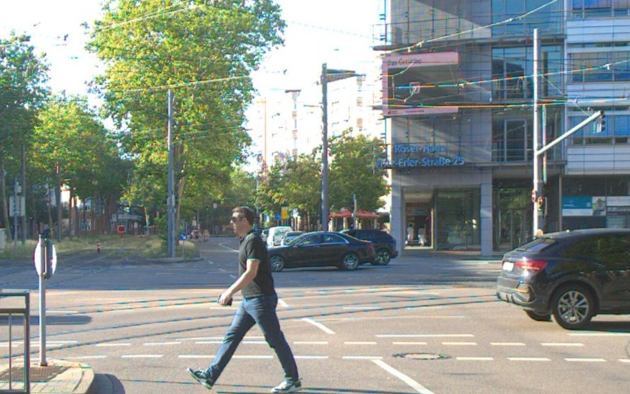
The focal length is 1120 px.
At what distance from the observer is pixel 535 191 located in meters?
58.6

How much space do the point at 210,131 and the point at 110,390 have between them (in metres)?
65.9

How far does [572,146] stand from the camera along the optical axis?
61.0 metres

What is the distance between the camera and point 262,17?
73.2m

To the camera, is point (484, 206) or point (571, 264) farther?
point (484, 206)

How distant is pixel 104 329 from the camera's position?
1845 cm

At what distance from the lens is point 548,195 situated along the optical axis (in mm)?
67808

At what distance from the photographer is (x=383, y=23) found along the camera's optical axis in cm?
6419

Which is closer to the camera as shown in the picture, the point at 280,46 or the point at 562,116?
the point at 562,116

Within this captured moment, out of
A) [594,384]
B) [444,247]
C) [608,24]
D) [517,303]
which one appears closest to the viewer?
[594,384]

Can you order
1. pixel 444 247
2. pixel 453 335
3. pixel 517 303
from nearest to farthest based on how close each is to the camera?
pixel 453 335 < pixel 517 303 < pixel 444 247

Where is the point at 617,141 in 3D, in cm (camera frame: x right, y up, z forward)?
(1621, 281, 6078)

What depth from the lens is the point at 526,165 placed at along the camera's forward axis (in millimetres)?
62956

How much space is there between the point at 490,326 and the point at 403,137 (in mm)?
46970

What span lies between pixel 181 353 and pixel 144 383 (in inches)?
111

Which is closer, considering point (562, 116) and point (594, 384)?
point (594, 384)

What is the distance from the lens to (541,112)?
58977 mm

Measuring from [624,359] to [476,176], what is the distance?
49.7m

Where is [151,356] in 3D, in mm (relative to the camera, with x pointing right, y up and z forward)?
(-2039, -1897, 13892)

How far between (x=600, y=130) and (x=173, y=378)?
52047mm

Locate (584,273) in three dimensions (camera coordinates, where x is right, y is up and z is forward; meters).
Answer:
(4.32, -1.18, 18.12)

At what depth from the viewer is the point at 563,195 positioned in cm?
6331

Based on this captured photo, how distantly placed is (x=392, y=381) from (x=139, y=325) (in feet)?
27.7
